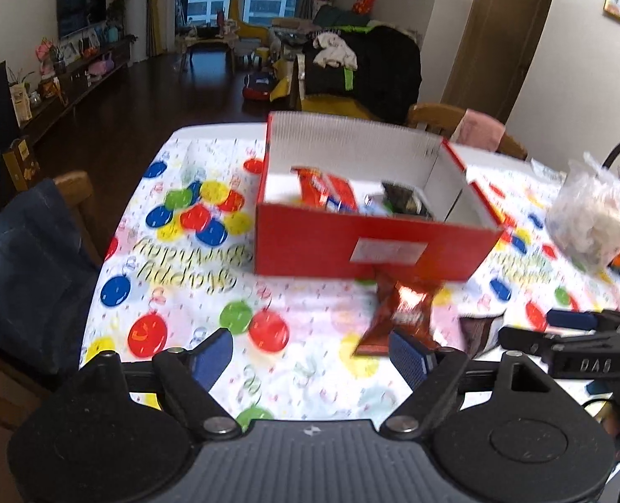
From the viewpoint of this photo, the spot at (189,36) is 254 centimetres away.
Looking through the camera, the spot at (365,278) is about 37 centimetres away.
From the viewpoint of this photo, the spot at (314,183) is 39 centimetres away.
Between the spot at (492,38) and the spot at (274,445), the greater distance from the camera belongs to the spot at (492,38).
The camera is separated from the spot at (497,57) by 182 centimetres.
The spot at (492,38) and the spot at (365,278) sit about 255 centimetres from each other.
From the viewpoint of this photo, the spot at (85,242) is 48 centimetres away.
